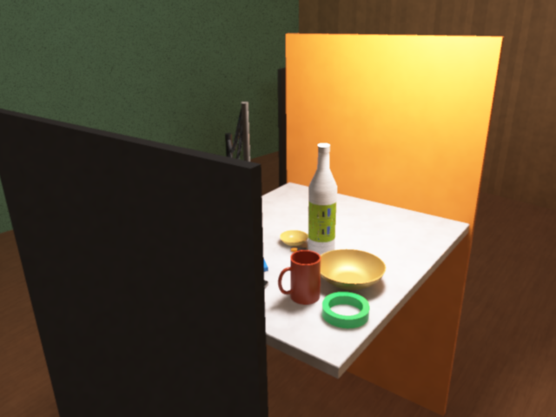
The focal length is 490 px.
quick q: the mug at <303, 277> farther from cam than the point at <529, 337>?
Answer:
No
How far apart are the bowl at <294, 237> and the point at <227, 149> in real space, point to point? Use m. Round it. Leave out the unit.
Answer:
0.3
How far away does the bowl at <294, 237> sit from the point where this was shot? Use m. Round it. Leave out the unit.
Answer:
1.5
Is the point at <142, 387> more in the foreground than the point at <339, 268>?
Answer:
Yes
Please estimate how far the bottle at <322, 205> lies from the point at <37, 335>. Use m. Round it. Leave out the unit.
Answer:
1.7
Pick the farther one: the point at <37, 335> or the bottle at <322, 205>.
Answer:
point at <37, 335>
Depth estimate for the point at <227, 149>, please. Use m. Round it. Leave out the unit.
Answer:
1.5
